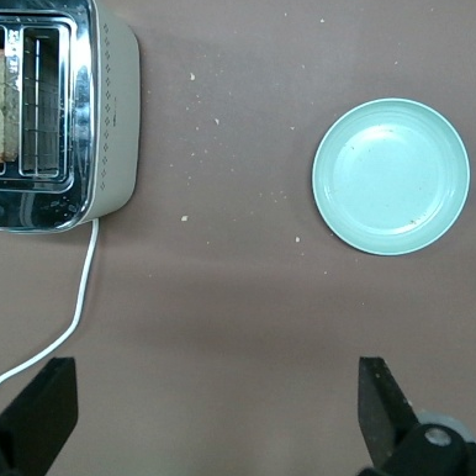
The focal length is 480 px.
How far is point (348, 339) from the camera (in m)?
0.638
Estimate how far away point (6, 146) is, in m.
0.444
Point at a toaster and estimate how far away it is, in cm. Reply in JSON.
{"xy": [36, 120], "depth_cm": 47.3}
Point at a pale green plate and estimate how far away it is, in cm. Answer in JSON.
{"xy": [391, 176], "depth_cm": 61.3}
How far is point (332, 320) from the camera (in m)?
0.636
